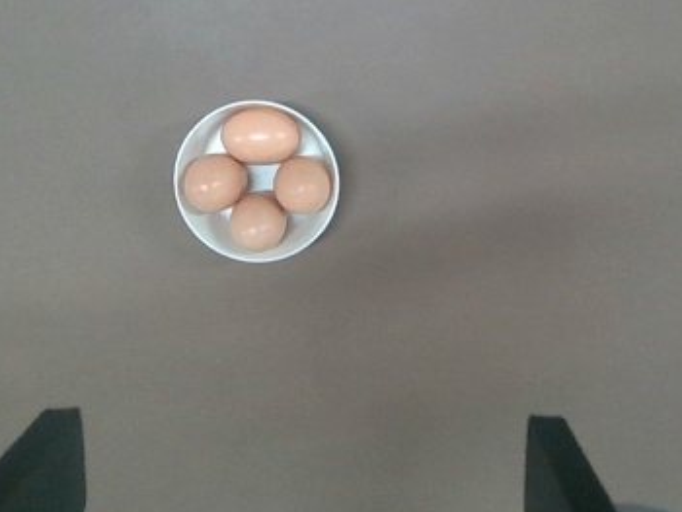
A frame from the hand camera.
Input: From what you can see, is the egg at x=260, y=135 too wide to fit between fingers opened to 29 millimeters? Answer in JSON.
Output: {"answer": true}
Input: Express, in the camera's frame, the shift needed to bring the bowl at x=211, y=226 to the location of the egg at x=260, y=135: left/right, up/down, forward/back. [millimetres] No need to be exact. Use signs: + is right and down and forward. Answer in JSON.
Output: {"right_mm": 38, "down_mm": -67, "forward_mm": -16}
